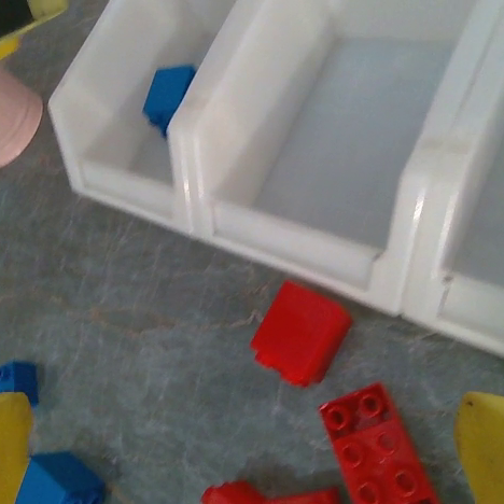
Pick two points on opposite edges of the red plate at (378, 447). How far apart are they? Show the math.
True span ≈ 3.3 cm
Edge pixels: (343, 476), (413, 448)
Apparent span = sqrt((413 - 343)^2 + (476 - 448)^2) = 75 px
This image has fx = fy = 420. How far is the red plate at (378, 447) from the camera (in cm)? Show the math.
Distance from the camera = focal length * true span / apparent span = 420 * 3.3 / 75 = 18.5 cm
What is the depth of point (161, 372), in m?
0.26
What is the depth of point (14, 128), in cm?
39.5
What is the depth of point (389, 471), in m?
0.17
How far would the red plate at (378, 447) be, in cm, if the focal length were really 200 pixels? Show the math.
Distance from the camera = focal length * true span / apparent span = 200 * 3.3 / 75 = 8.8 cm
